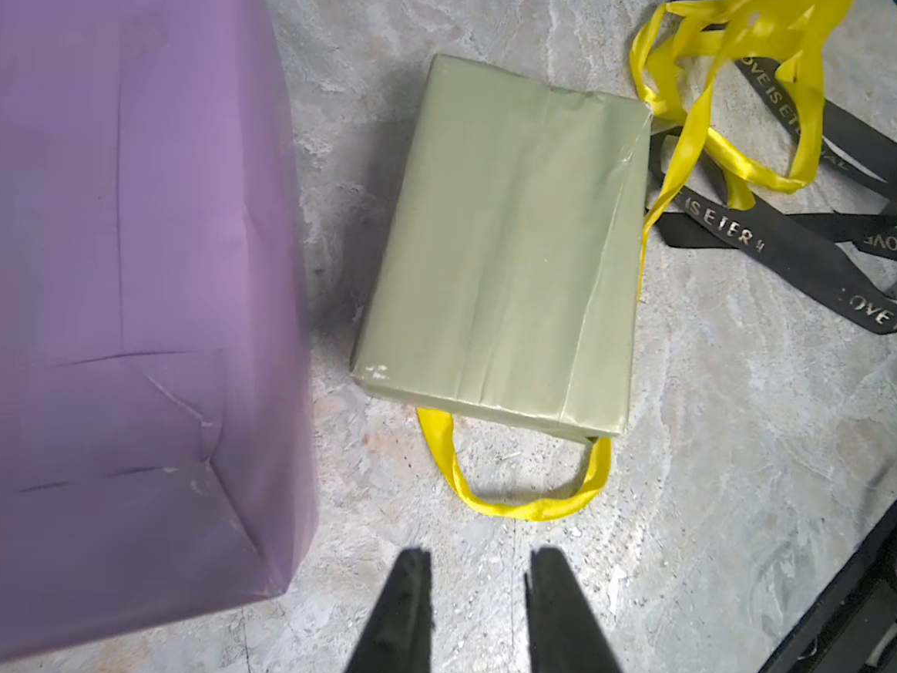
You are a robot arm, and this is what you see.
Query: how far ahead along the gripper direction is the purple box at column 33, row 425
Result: Approximately 5.0 centimeters.
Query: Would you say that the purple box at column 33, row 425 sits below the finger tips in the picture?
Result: No.
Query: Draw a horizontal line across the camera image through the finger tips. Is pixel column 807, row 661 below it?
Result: Yes.
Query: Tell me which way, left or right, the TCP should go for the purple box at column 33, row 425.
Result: Left.
